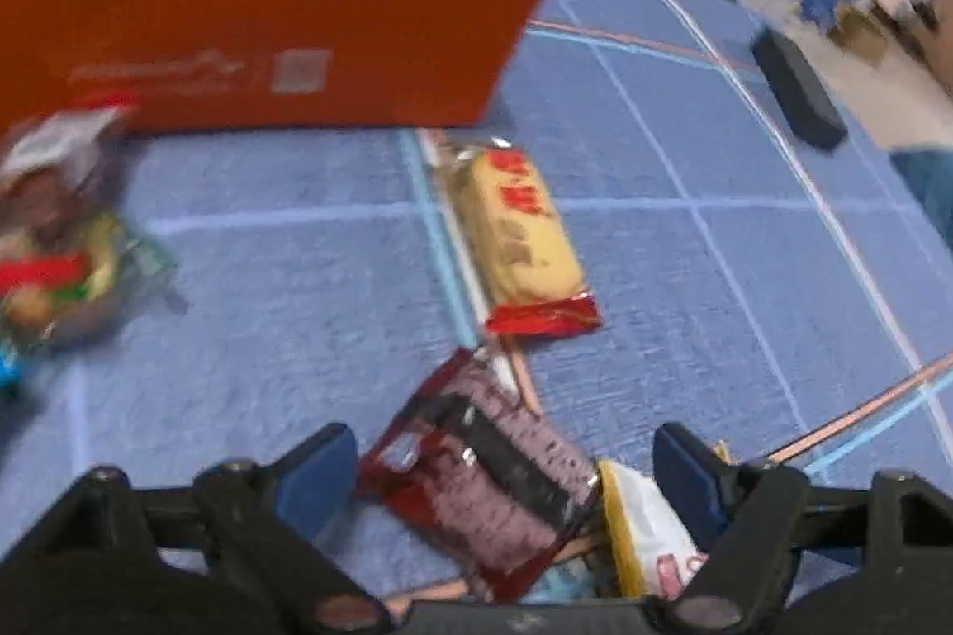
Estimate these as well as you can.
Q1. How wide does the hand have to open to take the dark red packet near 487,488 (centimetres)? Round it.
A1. It's about 7 cm across.

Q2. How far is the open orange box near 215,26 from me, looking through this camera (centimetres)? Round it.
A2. Looks like 20 cm.

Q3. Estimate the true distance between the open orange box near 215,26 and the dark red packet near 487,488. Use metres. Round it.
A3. 0.20 m

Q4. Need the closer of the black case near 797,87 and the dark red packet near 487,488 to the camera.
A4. the dark red packet

